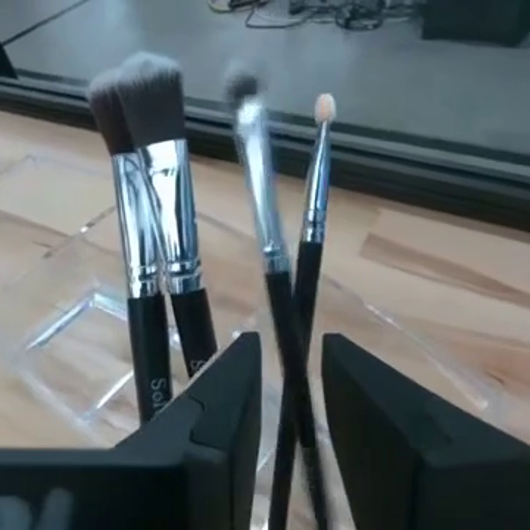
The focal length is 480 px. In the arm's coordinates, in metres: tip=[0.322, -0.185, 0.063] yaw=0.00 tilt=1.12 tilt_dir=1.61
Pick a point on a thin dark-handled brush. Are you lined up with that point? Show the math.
Thin dark-handled brush: at (147, 317)
Where the gripper would land if lowered straight down: (291, 353)
Gap right in the picture ≈ -0.043 m
Gap up in the picture ≈ 0.030 m
Picture right, in the arm's axes = (cos(yaw), sin(yaw)) = (cos(0.00), sin(0.00)) = (1.000, 0.000)
Picture up, in the arm's axes = (-sin(yaw), cos(yaw)) = (0.000, 1.000)
Move = gap right × picture right + gap up × picture up = -0.043 × (1.000, 0.000) + 0.030 × (0.000, 1.000) = (-0.043, 0.030) m
New position = tip + move = (0.322, -0.185) + (-0.043, 0.030) = (0.279, -0.155) m
Distance to move = √((-0.043)² + 0.030²) = 0.052 m
Lined up (within 0.02 m)? 0.052 ≥ 0.02, so no
